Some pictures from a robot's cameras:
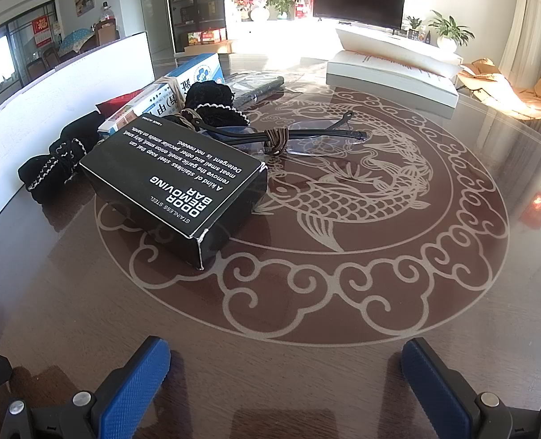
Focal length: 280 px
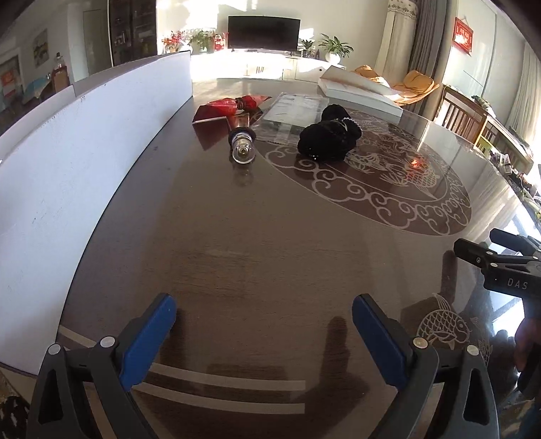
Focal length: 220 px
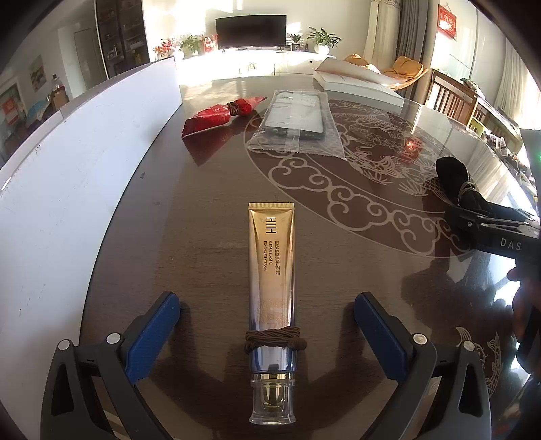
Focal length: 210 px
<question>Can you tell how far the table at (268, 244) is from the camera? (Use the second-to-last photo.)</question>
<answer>0.154 m</answer>
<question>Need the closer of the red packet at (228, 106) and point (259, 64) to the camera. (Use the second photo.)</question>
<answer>the red packet at (228, 106)</answer>
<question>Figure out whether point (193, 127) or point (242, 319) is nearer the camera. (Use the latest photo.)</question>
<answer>point (242, 319)</answer>
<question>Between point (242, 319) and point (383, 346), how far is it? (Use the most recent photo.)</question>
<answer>0.077 m</answer>
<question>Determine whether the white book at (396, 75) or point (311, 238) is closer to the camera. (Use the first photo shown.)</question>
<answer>point (311, 238)</answer>
